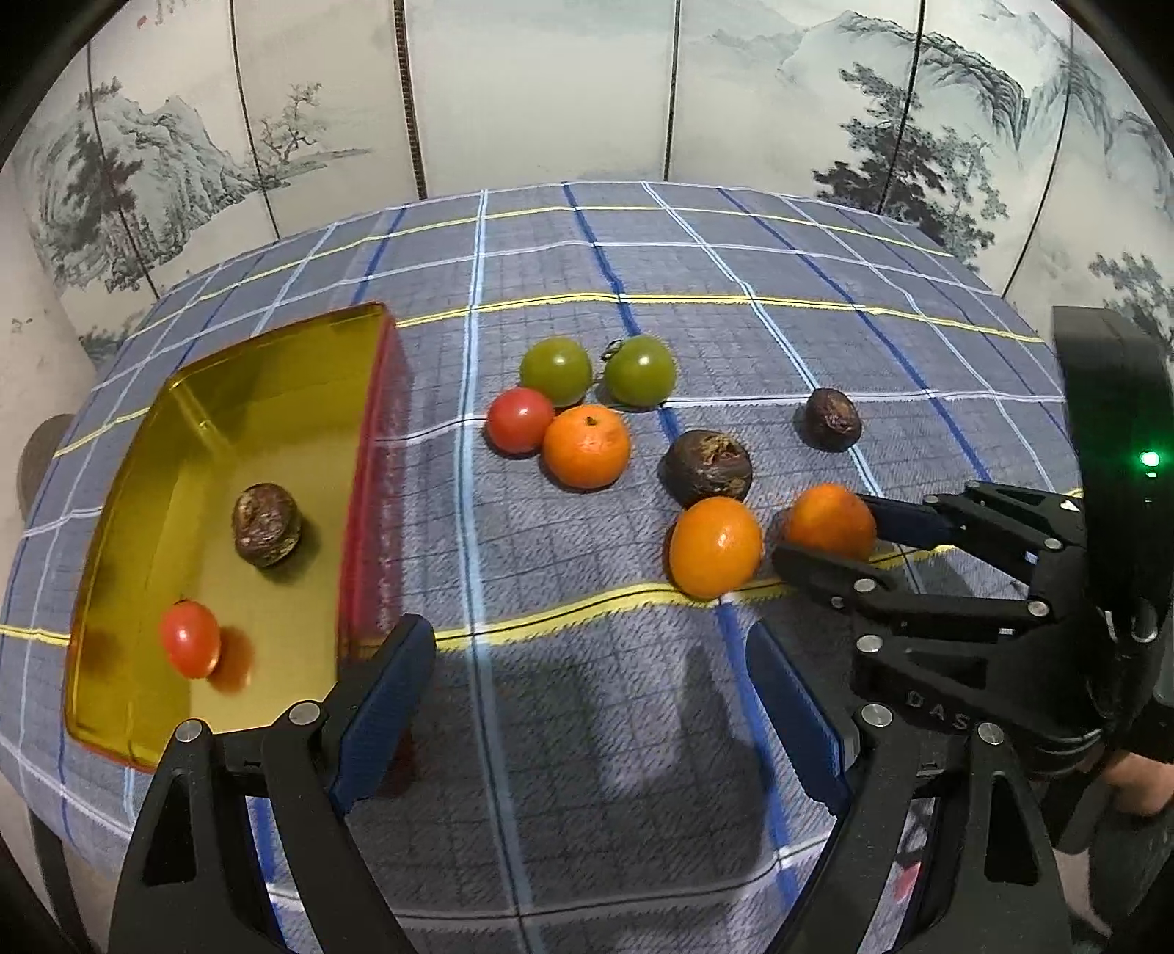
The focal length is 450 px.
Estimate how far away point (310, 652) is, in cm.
15.4
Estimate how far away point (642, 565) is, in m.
0.178
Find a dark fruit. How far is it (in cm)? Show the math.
Pixel: (703, 465)
Endpoints: (660, 472), (750, 460)
Span in pixels = sqrt((750 - 660)**2 + (472 - 460)**2) = 91 px
Physical span ~ 3.9 cm
Depth = focal length * physical span / span in pixels = 450 * 3.9 / 91 = 19.3 cm
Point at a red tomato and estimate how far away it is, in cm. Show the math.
Pixel: (519, 415)
Endpoints: (502, 452), (532, 390)
Span in pixels = sqrt((532 - 502)**2 + (452 - 390)**2) = 69 px
Physical span ~ 3.1 cm
Depth = focal length * physical span / span in pixels = 450 * 3.1 / 69 = 20.2 cm
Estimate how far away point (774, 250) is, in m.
0.369
